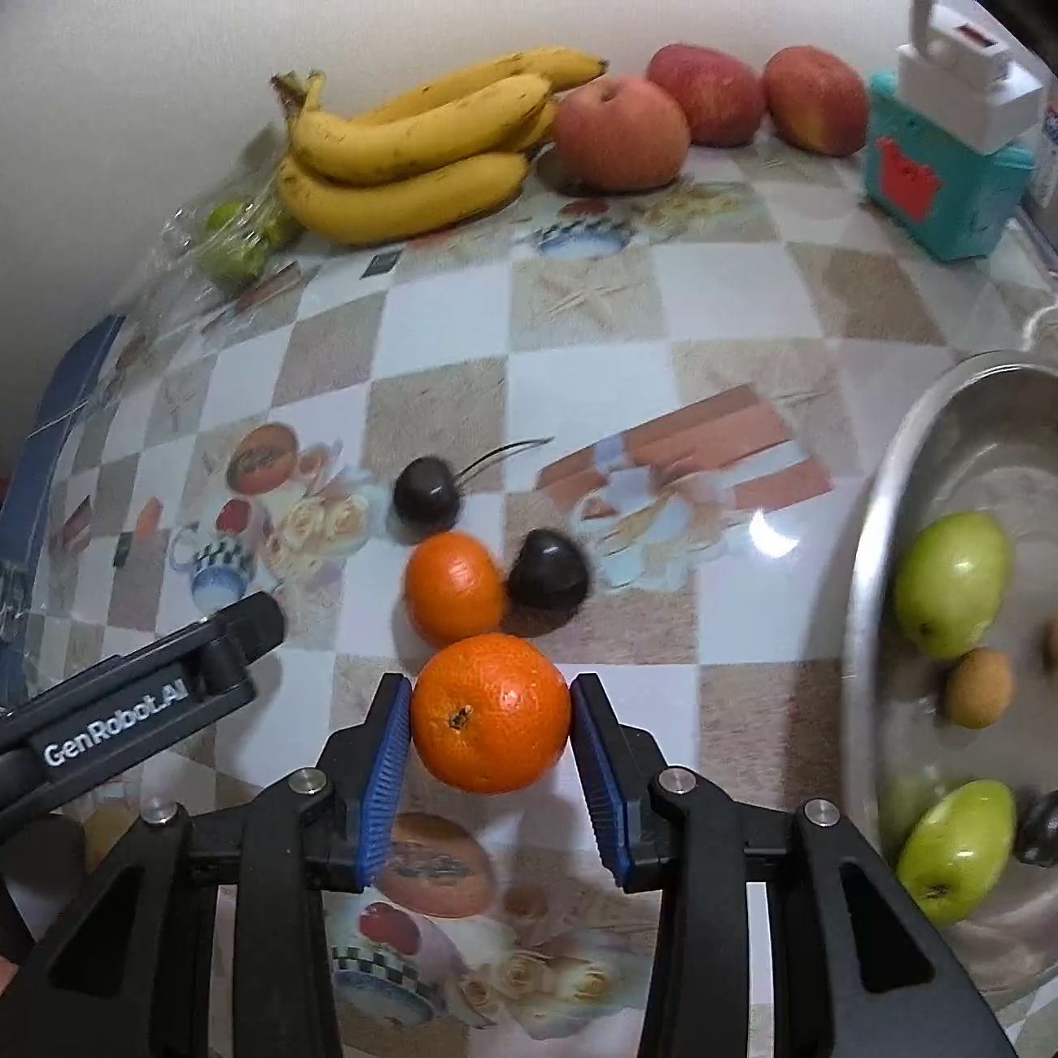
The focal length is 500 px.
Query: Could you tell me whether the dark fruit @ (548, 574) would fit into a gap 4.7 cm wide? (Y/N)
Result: Y
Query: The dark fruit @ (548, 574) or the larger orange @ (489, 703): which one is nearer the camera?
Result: The larger orange
